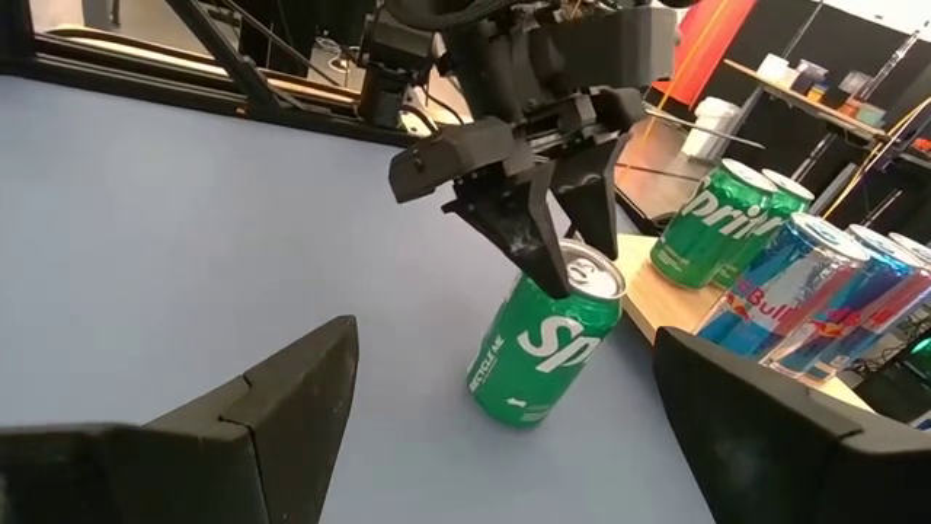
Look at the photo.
1. For an observer opposite the camera and looking at it, does the blue-topped can seen at x=890, y=267 appear to the left of the green Sprite can seen at x=544, y=335?
yes
2. From the viewpoint of someone facing the lens, which side is the blue-topped can seen at x=890, y=267 on when compared to the green Sprite can seen at x=544, y=335, left or right?
left
